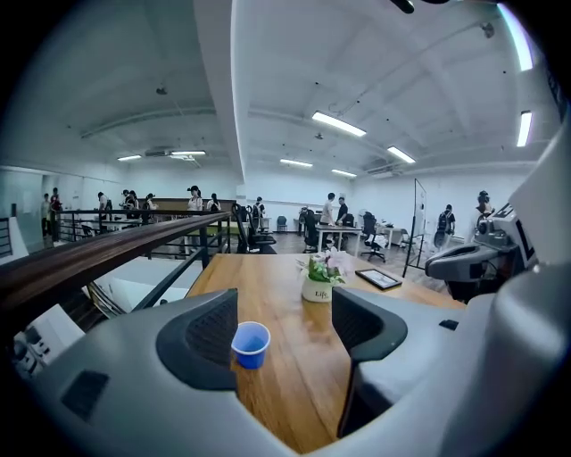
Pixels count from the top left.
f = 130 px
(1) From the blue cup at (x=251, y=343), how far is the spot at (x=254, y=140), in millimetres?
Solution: My estimate is 5092 mm.
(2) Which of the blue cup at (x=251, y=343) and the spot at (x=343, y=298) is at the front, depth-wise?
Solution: It looks like the spot at (x=343, y=298) is nearer.
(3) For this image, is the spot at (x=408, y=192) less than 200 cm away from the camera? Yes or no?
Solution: No.
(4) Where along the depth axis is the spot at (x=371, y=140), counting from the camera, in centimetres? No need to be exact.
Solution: Looks like 356 cm.
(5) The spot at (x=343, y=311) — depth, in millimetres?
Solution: 70 mm or so.
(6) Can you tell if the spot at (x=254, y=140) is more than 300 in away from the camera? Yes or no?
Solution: No.
